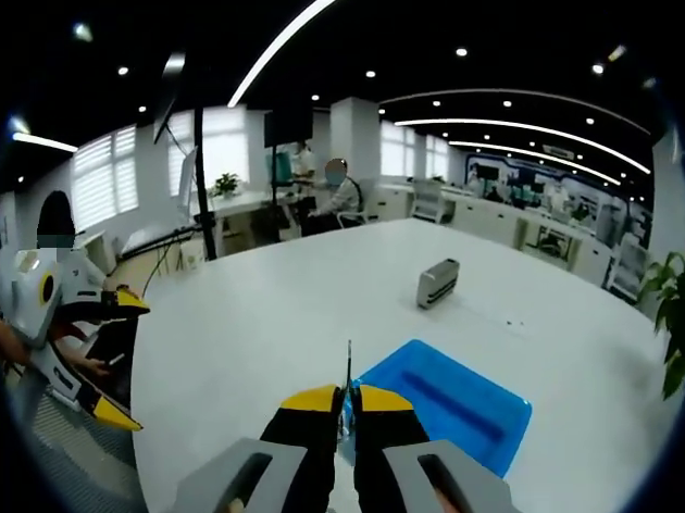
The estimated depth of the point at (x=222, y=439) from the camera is 6.2 in.
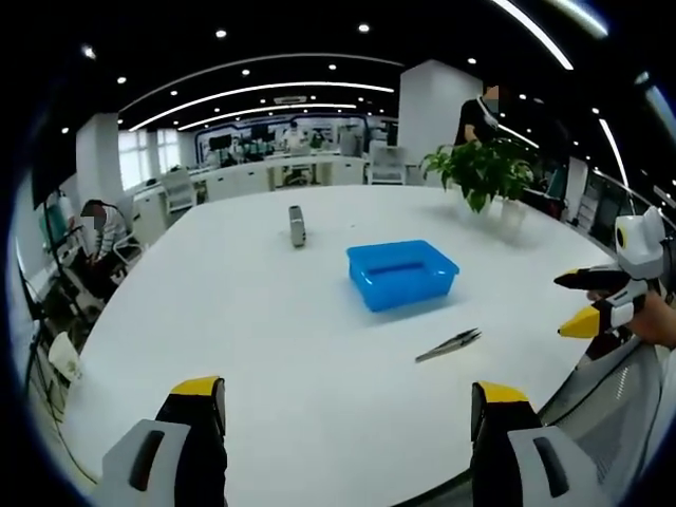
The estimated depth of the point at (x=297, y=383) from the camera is 9.0 in.
